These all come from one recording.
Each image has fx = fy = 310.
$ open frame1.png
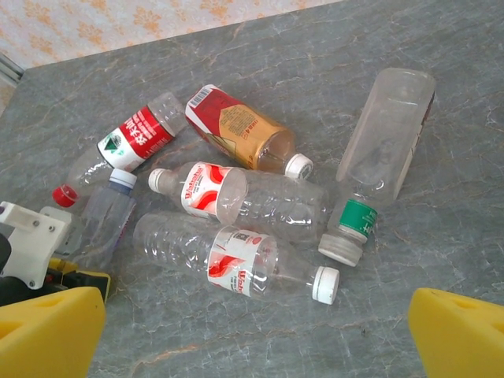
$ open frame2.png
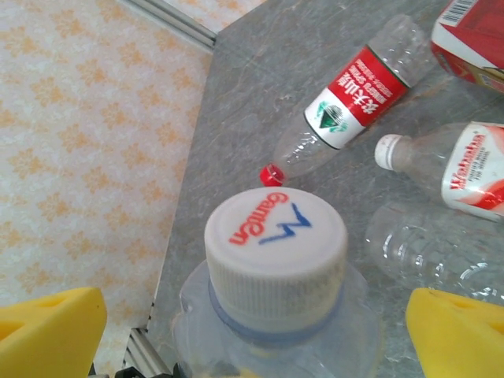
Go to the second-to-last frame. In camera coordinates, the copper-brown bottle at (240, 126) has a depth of 35.5 cm.
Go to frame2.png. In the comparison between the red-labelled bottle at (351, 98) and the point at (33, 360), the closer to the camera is the point at (33, 360).
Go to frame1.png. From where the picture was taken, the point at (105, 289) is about 35.6 cm away.
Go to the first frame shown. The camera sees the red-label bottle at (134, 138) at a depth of 41.3 cm.
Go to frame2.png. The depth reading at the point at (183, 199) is 65.7 cm.
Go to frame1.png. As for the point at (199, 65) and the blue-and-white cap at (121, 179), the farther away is the point at (199, 65).
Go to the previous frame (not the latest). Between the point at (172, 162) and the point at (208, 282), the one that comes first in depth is the point at (208, 282).
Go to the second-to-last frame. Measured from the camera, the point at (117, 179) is 40.5 cm away.
